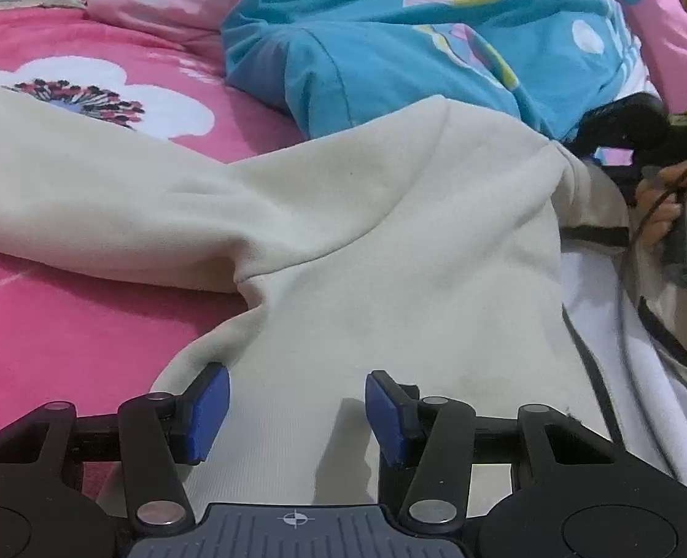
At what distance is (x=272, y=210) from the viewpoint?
0.645 ft

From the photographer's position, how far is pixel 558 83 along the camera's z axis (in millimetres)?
468

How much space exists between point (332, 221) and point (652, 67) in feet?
2.41

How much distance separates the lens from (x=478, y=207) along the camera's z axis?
0.23 meters

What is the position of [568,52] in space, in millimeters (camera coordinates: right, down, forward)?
(298, -287, 494)

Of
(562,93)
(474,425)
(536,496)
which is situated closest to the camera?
(536,496)

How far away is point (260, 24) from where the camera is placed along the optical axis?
0.44 meters

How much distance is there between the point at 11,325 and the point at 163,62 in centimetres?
40.5

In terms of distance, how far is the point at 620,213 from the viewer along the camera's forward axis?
1.076 feet

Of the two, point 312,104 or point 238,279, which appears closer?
point 238,279

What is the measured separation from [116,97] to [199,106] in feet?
0.25

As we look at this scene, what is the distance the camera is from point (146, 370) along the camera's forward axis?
15.0 centimetres

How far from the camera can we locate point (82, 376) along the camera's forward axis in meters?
0.13

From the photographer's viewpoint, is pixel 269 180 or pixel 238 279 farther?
pixel 269 180

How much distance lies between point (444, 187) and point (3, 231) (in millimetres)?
205

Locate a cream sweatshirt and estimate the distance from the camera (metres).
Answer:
[388, 248], 0.207 metres

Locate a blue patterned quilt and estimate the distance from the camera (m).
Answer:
(419, 8), 0.463 m

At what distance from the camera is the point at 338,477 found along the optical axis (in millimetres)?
141

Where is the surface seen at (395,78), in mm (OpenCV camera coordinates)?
(42, -153, 330)
